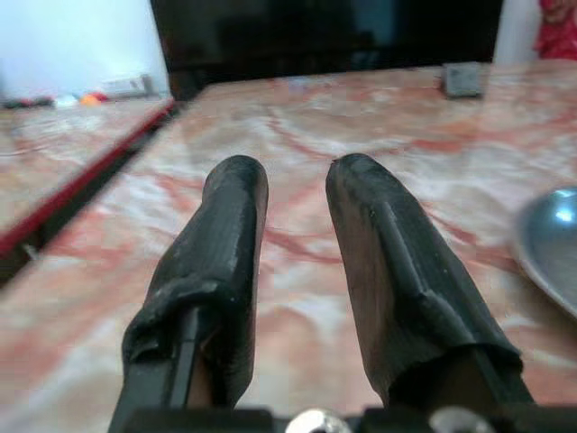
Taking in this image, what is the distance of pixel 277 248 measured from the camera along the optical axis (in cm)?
30.6

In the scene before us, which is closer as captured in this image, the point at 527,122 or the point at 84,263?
the point at 84,263

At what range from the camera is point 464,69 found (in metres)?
0.65

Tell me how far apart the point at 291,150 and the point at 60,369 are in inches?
14.31

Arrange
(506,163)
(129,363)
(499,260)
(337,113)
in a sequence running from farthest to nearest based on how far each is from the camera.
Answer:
(337,113) > (506,163) > (499,260) > (129,363)

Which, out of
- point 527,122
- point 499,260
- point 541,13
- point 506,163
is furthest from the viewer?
point 541,13

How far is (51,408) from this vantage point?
20.3 cm

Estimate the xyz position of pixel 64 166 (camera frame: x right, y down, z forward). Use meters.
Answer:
(-0.376, -0.075, 0.611)

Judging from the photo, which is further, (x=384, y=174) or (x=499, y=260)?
(x=499, y=260)

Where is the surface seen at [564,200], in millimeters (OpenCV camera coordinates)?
(209, -8, 271)

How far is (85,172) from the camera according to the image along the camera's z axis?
1.888 feet

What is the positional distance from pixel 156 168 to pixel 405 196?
48.2 centimetres

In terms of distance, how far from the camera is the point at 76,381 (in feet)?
0.71

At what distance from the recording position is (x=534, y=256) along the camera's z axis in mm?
231

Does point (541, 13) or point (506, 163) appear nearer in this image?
point (506, 163)

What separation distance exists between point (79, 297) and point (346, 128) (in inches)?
16.49

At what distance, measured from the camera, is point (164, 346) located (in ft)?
0.22

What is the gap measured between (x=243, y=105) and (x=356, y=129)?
0.32 m

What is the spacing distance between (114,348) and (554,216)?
322 mm

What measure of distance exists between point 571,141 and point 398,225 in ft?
1.61

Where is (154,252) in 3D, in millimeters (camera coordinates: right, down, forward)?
(-119, 37, 325)

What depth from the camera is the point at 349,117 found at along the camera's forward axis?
1.971 feet

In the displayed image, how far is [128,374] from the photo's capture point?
65mm
